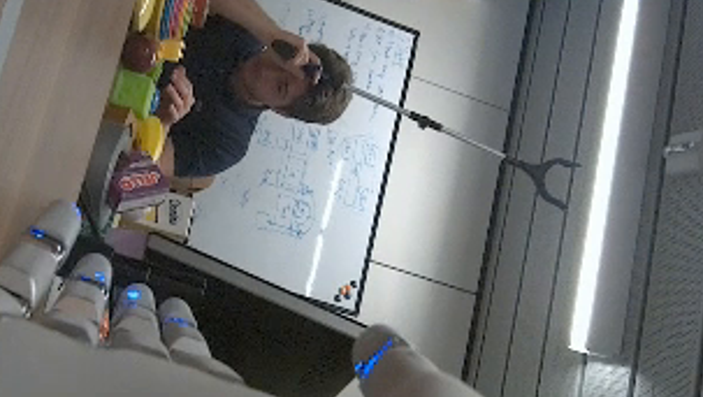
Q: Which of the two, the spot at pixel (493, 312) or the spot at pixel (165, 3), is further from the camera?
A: The spot at pixel (493, 312)
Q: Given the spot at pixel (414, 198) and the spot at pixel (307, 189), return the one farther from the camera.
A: The spot at pixel (414, 198)
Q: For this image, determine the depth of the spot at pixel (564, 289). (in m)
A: 2.02 m
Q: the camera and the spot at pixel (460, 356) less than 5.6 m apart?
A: Yep
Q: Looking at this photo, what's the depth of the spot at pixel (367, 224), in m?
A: 2.11 m
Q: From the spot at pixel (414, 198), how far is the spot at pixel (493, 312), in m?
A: 0.56 m
